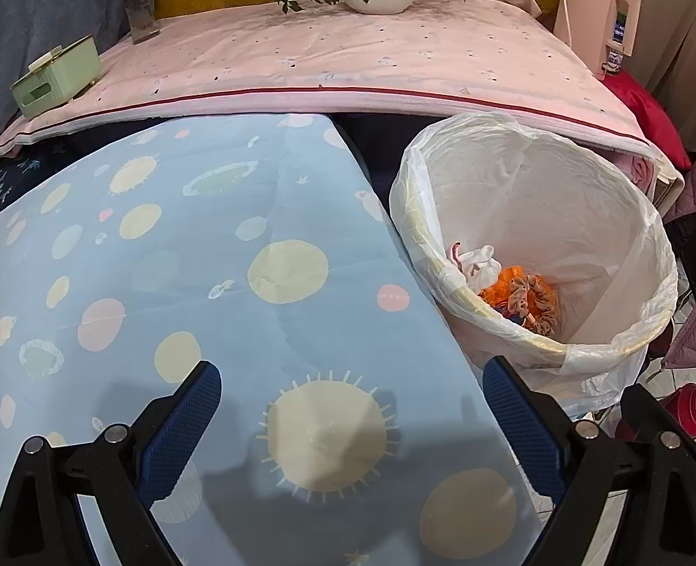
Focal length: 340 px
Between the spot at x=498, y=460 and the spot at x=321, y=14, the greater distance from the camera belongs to the spot at x=321, y=14.
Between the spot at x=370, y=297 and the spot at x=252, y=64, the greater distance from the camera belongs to the spot at x=252, y=64.
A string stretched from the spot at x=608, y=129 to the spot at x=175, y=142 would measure 49.8 cm.
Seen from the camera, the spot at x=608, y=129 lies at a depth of 26.8 cm.
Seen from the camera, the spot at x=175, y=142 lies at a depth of 33.3 cm.
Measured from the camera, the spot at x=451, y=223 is 36.5 cm away.
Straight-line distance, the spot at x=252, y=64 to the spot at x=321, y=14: 35.7 cm.
